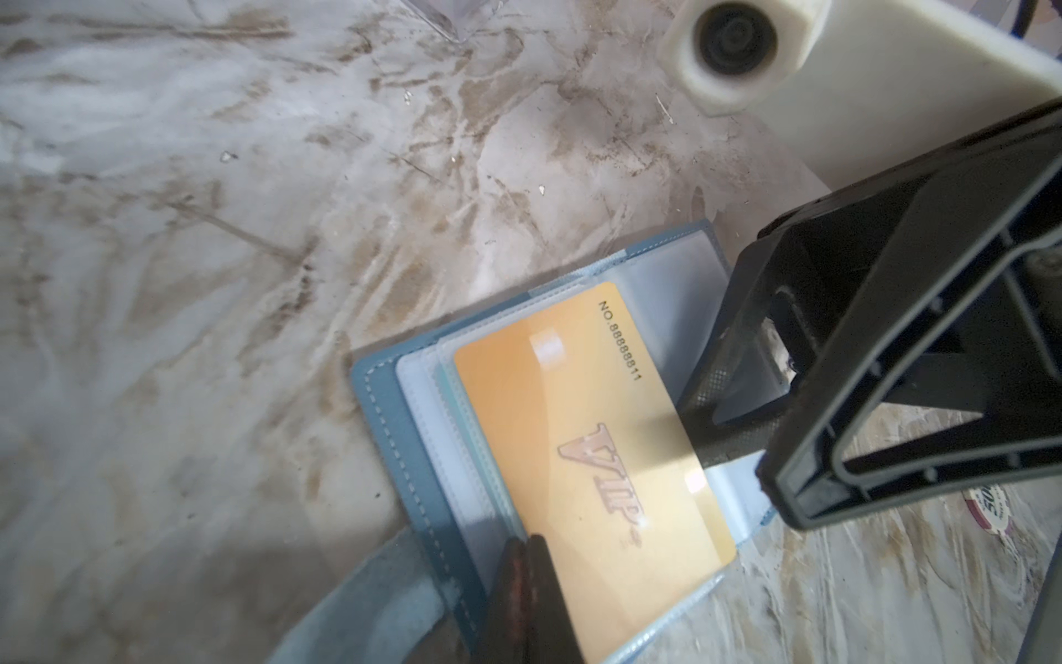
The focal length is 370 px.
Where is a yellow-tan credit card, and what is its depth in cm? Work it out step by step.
Pixel: (606, 485)
Endpoints: (516, 510), (685, 433)
Size in the image = sqrt((685 - 516)**2 + (510 - 433)**2) = 186 px
True size ~ 5.4 cm
Distance from the camera = focal length * true size / size in the image = 370 * 5.4 / 186 = 10.7 cm
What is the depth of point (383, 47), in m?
0.142
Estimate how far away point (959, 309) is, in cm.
7.2
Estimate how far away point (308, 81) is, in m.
0.125
